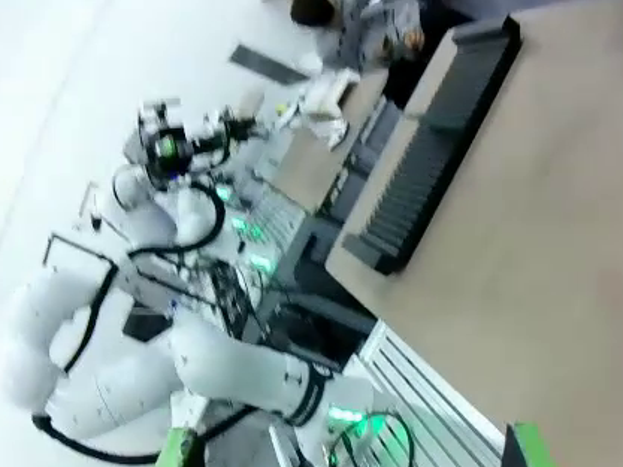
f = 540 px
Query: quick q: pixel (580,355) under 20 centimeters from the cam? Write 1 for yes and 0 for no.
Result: 0
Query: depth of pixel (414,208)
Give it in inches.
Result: 33.8 inches.
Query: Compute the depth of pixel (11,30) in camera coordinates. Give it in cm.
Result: 444.0 centimeters.
